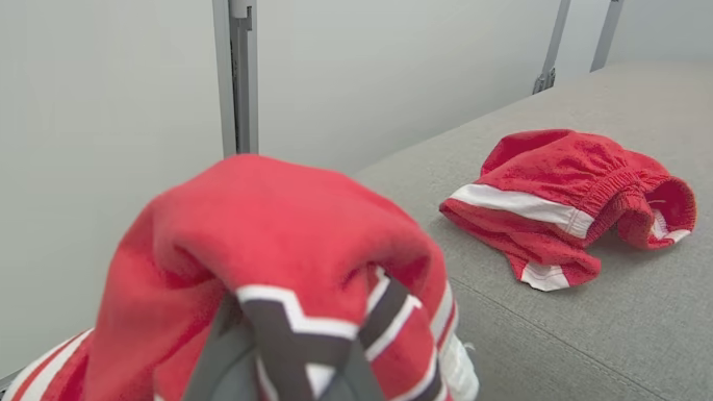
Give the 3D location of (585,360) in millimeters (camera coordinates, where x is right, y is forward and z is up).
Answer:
(173, 404, -123)

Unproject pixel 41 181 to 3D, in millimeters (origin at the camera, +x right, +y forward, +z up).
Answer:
(-384, 579, 24)

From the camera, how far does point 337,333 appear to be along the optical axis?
0.071 meters

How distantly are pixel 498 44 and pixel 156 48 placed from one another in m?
0.900

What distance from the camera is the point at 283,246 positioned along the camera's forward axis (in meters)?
0.078

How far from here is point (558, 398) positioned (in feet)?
1.336

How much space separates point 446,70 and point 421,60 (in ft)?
0.332

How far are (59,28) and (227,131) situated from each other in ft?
0.939

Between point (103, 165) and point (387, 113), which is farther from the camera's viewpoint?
point (387, 113)

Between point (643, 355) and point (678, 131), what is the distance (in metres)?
0.433

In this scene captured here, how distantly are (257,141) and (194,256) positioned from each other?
76.8cm

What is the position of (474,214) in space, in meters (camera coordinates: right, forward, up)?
(0.106, 0.479, -0.013)

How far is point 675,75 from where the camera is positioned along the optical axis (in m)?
0.994

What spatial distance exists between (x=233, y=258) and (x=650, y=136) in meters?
0.745

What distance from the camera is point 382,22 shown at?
0.945 metres

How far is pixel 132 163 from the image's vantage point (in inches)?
26.28

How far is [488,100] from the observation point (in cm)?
136.7

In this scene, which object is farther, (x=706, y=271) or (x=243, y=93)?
(x=243, y=93)

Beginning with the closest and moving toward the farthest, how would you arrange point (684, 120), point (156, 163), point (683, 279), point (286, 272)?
point (286, 272), point (683, 279), point (156, 163), point (684, 120)

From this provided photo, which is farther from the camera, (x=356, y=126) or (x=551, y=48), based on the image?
(x=551, y=48)

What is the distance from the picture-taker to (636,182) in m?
0.442

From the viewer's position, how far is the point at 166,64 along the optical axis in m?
0.654

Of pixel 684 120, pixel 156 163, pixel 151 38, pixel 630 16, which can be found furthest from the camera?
pixel 630 16
